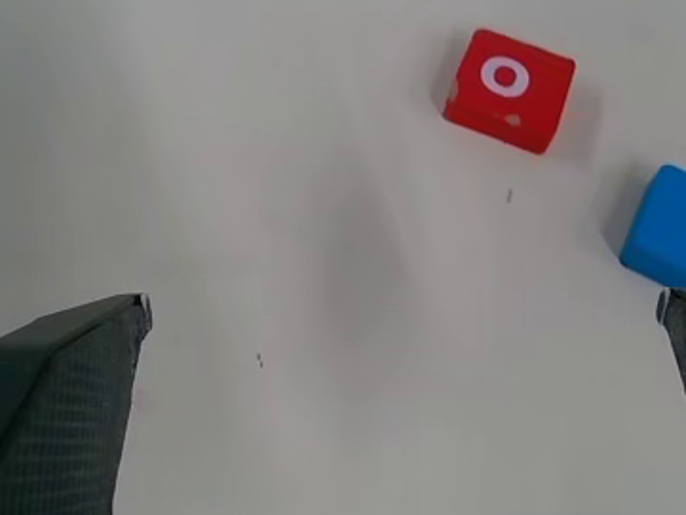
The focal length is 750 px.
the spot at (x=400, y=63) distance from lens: 8.9 inches
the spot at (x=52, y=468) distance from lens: 2.9 inches
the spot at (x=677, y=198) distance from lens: 7.5 inches
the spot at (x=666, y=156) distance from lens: 8.5 inches
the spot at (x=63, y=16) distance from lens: 8.8 inches
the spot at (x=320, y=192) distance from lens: 8.0 inches
